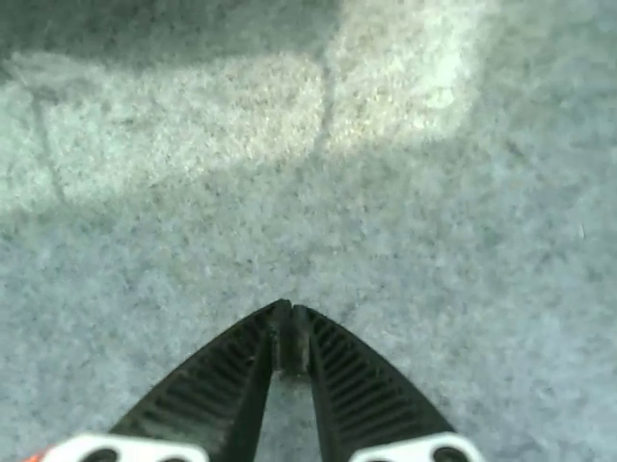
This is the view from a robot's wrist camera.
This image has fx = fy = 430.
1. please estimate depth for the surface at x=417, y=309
117 mm
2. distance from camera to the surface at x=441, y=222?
117 mm
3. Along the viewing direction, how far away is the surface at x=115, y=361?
135 mm
